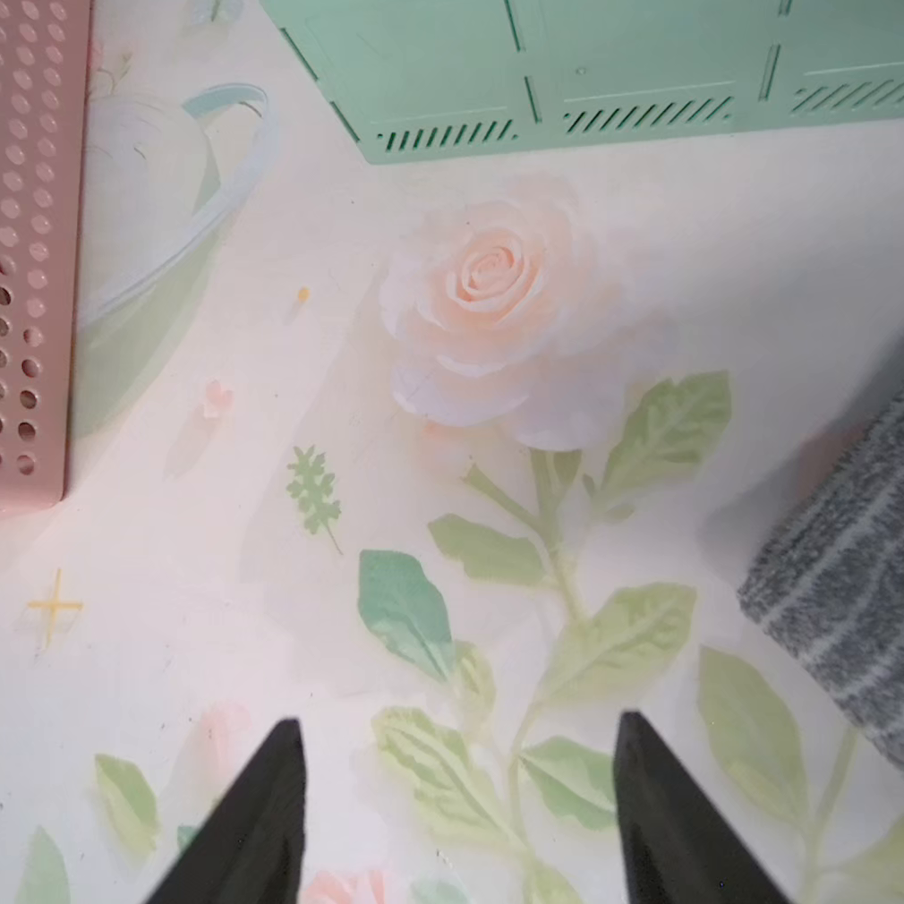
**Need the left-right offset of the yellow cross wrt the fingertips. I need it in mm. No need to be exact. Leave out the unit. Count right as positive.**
-191

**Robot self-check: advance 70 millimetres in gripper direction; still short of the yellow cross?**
Yes.

